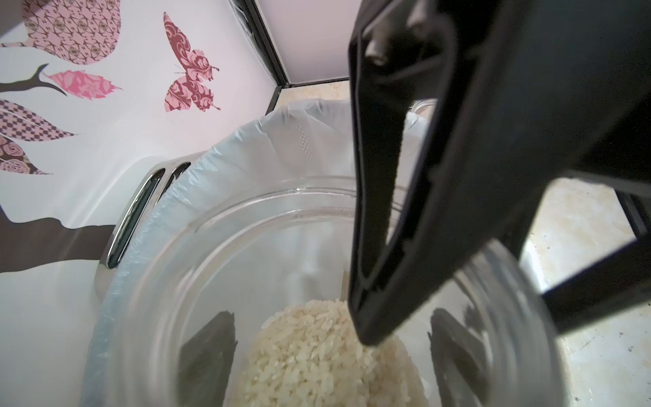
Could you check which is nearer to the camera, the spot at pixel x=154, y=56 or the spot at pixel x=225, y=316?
The spot at pixel x=225, y=316.
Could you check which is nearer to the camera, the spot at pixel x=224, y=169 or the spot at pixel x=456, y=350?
The spot at pixel x=456, y=350.
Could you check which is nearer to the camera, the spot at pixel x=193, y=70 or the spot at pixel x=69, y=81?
The spot at pixel x=69, y=81.
